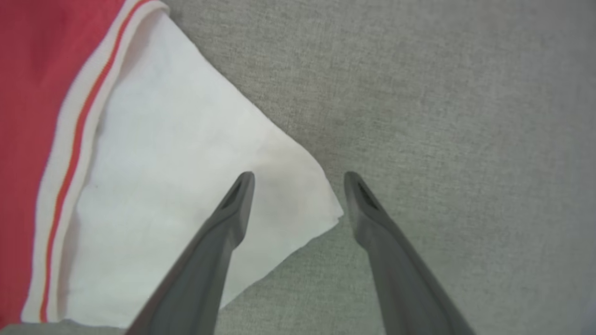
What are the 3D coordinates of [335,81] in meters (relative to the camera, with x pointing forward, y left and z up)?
(0.115, -0.019, 0.043)

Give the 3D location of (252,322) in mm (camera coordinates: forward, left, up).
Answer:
(126, 26, -89)

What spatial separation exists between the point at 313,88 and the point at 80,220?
132 mm

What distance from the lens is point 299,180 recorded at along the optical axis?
11.6 centimetres

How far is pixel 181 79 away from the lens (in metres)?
0.107

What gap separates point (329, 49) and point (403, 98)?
0.153 ft

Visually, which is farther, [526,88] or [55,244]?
[526,88]

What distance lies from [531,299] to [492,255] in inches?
2.04

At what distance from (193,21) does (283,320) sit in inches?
6.48

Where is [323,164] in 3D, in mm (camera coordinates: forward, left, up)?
(118, -13, 1)

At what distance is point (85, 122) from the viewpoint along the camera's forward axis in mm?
102

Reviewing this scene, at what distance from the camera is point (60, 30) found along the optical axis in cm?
9.9

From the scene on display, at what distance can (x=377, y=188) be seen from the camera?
122 millimetres

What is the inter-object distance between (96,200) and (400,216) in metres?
0.156

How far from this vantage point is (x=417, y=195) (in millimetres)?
125

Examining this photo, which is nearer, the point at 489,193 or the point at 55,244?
the point at 55,244

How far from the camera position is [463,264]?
0.132 m

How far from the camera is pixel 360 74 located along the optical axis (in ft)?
0.381

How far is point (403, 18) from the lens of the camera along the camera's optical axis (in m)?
0.116
